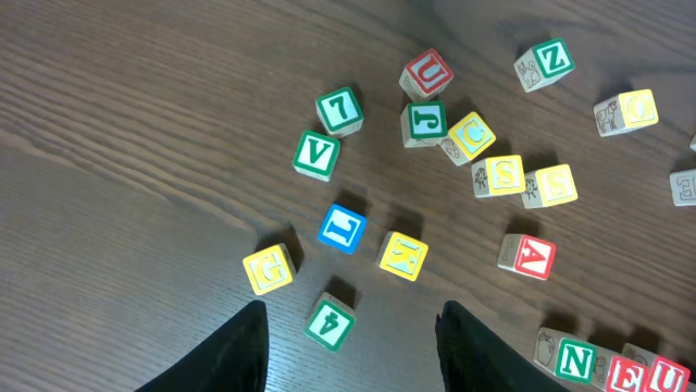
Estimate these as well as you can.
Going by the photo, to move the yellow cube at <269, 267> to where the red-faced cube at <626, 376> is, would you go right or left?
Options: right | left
right
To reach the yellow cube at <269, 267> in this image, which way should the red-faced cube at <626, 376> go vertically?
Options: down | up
up
